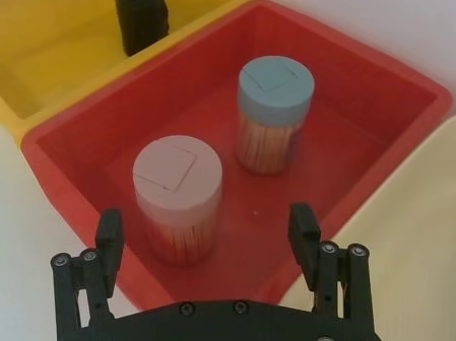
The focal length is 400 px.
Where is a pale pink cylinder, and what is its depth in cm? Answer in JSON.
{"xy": [179, 168], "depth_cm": 22.5}
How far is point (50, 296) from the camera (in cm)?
27.5
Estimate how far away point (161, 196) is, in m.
0.216
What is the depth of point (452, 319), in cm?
25.1
